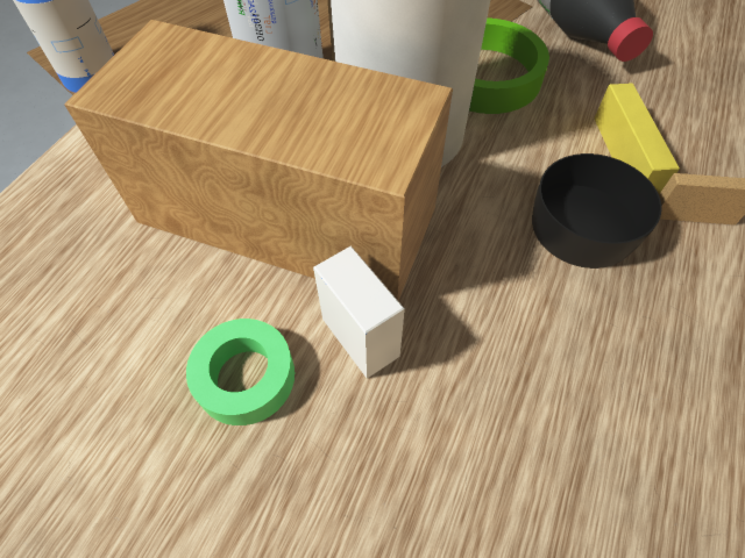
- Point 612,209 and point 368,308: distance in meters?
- 0.208 metres.
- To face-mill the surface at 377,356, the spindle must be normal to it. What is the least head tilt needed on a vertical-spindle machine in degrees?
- 90°.
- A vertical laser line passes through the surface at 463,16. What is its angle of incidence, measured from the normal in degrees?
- 90°.
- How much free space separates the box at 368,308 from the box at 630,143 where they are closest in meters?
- 0.204 metres.
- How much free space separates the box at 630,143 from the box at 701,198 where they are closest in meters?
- 0.006 metres.
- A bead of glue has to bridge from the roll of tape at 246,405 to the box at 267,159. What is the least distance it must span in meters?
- 0.046 metres.
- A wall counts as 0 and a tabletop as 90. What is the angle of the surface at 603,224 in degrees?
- 90°.
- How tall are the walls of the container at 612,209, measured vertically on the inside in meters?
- 0.028 metres.
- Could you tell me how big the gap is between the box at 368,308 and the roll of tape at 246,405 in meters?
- 0.028 metres.
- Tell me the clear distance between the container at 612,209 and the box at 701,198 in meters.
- 0.012 metres.
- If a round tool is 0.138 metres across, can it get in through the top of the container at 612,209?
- No.
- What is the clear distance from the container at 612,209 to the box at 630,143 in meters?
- 0.007 metres.
